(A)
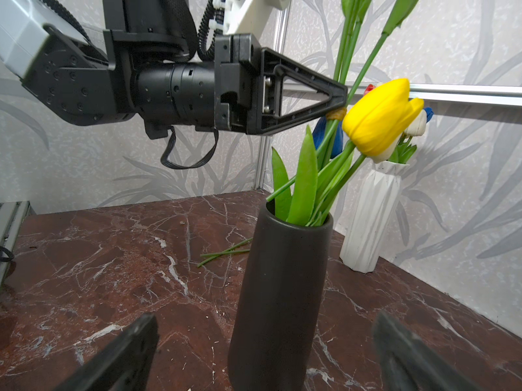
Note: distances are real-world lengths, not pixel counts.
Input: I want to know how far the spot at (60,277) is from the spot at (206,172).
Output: 53.3 cm
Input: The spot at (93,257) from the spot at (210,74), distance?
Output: 41.0 cm
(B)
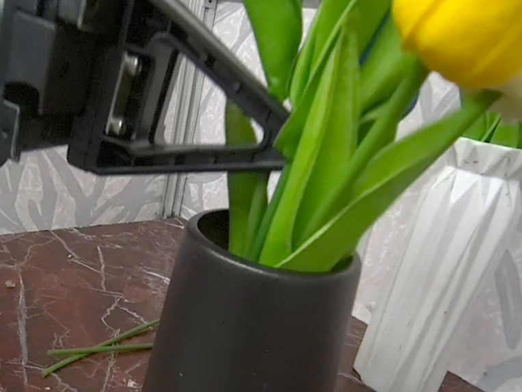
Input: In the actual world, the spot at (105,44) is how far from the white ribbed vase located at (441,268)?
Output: 38.9 cm
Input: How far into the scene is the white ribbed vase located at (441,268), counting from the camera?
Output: 47.3 cm
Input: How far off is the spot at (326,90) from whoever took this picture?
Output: 17.2 cm
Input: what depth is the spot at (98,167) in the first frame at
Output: 63.3 cm
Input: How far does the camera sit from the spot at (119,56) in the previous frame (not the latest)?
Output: 20.9 cm
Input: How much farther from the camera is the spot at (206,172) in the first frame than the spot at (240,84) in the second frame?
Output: 66.2 cm
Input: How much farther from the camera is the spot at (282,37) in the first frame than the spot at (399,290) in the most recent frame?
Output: 32.2 cm
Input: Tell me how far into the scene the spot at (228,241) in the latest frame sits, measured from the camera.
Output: 19.9 cm
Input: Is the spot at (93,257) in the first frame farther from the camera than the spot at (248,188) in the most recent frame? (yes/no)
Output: Yes
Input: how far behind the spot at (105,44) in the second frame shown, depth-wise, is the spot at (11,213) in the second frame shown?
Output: 54.9 cm
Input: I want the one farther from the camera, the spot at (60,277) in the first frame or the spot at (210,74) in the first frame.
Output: The spot at (60,277) in the first frame
